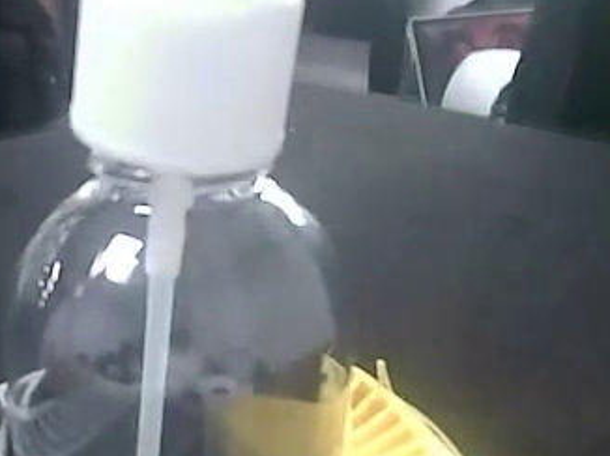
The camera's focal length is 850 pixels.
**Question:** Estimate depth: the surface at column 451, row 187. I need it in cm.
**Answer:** 37.6

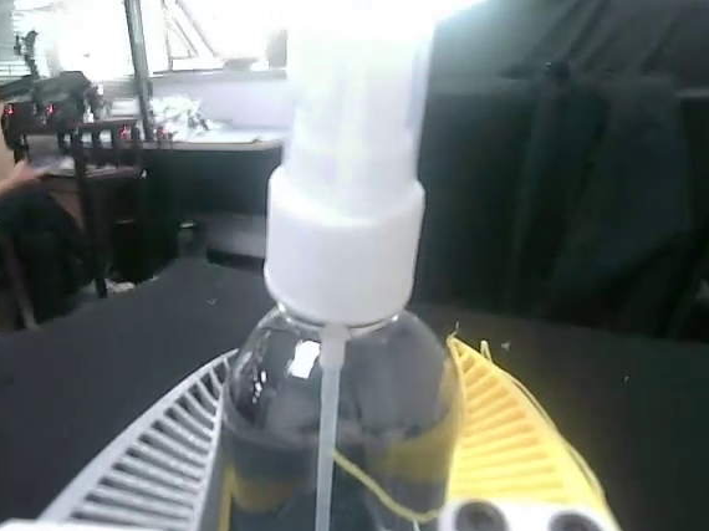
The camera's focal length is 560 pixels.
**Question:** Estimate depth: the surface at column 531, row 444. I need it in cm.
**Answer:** 9.5

